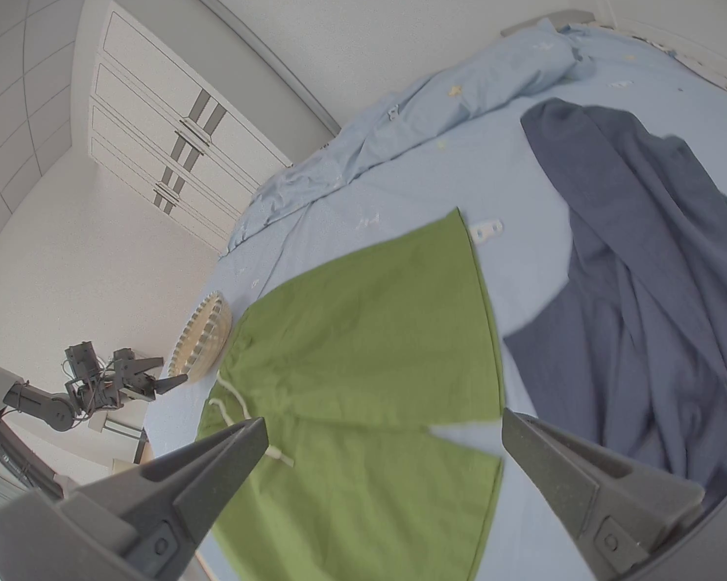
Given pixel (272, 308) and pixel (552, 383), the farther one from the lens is pixel (272, 308).
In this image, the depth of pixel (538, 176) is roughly 10 inches.
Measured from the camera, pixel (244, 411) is 14 inches away.
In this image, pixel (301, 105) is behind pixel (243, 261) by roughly 20 inches.
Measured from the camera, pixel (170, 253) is 86 inches away.
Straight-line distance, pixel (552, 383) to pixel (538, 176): 10 inches.
